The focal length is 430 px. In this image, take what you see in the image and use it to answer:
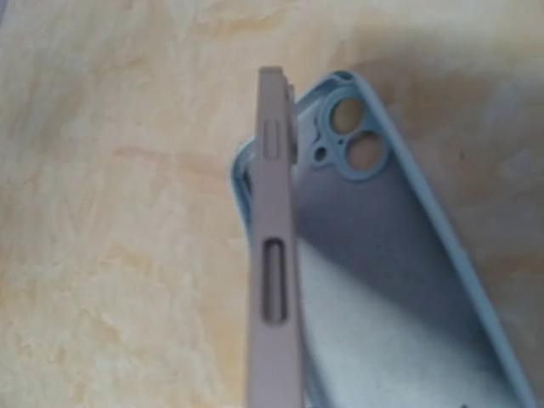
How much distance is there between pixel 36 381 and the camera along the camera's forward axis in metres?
0.318

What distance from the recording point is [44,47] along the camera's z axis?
0.398m

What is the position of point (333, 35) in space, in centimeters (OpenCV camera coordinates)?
(2.9, -7.5, 18.3)

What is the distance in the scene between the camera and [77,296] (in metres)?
0.287

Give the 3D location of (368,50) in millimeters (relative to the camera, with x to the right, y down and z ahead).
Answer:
(42, -64, 172)

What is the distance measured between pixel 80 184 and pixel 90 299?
0.086m

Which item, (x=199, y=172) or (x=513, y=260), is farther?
(x=199, y=172)

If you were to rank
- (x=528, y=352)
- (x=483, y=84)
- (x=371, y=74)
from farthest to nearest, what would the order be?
(x=371, y=74), (x=483, y=84), (x=528, y=352)

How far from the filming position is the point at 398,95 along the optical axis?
161mm

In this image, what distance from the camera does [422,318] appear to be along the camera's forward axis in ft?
0.473

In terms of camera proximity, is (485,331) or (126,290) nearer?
(485,331)

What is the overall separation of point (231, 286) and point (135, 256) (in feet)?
0.258

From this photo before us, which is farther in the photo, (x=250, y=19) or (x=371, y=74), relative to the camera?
(x=250, y=19)

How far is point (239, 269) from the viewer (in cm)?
19.9

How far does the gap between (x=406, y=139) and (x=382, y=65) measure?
1.34 inches

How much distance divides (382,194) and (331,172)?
2.5 centimetres

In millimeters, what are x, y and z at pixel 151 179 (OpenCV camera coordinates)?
(-68, -14, 248)

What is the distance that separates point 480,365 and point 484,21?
4.78 inches

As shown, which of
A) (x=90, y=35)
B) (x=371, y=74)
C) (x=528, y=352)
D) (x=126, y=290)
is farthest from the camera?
(x=90, y=35)

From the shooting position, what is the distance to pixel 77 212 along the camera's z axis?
30.1 cm

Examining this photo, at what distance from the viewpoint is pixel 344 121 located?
0.175m

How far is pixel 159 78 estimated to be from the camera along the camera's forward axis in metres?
0.259

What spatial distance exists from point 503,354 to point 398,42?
0.400ft
